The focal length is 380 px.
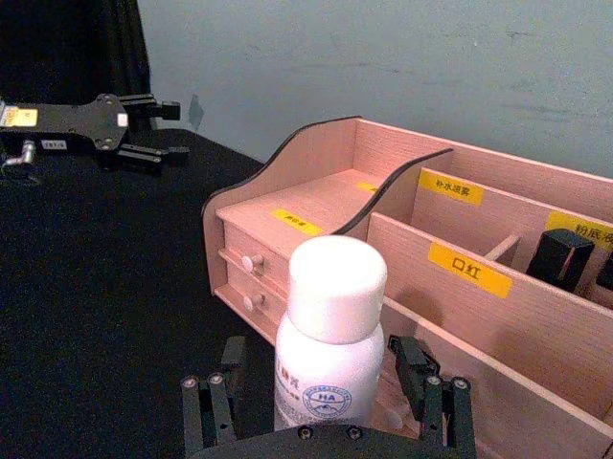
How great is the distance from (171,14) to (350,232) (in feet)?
2.412

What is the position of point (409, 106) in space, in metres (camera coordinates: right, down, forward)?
(0.122, -0.143, 0.436)

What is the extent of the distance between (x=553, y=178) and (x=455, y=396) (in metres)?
0.214

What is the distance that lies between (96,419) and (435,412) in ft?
0.698

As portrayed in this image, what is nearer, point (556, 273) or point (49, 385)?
point (556, 273)

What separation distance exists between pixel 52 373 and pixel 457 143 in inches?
14.06

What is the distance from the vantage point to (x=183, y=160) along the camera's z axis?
34.4 centimetres

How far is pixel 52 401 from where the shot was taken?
24.2 cm

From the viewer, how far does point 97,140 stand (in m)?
0.324

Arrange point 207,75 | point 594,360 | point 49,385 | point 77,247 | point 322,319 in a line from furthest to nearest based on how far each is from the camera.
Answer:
1. point 207,75
2. point 77,247
3. point 49,385
4. point 594,360
5. point 322,319

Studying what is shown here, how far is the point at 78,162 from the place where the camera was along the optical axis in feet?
2.100

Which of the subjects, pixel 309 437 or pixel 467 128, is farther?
pixel 467 128

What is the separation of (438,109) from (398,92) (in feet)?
0.179

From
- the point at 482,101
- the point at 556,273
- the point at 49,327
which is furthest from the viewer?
the point at 482,101

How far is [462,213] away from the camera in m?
0.278

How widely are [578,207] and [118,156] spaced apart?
1.195 feet

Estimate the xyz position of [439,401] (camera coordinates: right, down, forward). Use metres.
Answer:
(0.046, 0.059, 0.128)

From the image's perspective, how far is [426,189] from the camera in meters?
0.293

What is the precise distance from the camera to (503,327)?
217mm

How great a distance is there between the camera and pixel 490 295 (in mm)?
217

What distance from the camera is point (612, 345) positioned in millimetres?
179

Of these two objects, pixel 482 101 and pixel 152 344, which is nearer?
pixel 152 344

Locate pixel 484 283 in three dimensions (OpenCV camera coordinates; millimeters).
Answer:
(104, 31, 217)
